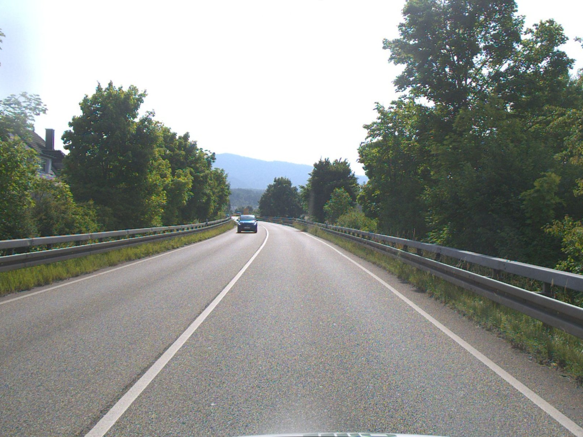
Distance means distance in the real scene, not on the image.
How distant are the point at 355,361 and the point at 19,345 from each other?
14.3 feet

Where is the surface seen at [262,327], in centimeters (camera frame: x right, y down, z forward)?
(-43, 156, 881)

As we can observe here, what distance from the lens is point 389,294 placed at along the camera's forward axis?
490 inches

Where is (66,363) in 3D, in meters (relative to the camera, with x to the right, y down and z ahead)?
(-2.50, 1.54, 6.68)

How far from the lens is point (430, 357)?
22.4 feet

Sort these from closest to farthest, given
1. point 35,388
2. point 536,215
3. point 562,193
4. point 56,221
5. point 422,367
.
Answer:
point 35,388 → point 422,367 → point 562,193 → point 536,215 → point 56,221

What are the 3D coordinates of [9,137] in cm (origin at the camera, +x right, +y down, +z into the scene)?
(-640, -176, 1367)

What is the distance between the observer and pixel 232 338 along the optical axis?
26.3 feet

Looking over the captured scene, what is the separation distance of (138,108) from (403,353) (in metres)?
25.1

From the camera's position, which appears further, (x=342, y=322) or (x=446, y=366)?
(x=342, y=322)

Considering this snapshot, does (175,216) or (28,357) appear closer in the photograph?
(28,357)

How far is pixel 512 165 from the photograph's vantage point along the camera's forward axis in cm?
1355

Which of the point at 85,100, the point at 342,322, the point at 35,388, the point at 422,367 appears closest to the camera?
the point at 35,388

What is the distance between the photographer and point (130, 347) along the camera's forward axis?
24.6 ft

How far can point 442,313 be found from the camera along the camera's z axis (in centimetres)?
997

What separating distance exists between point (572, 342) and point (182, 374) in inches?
167

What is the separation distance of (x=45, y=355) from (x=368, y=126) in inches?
930

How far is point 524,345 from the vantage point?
6.97m

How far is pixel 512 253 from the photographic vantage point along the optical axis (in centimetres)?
1250

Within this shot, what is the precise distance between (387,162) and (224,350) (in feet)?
76.2

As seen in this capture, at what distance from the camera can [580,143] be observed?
7.44m

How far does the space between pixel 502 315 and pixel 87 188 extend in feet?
74.5

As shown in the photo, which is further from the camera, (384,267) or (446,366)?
(384,267)
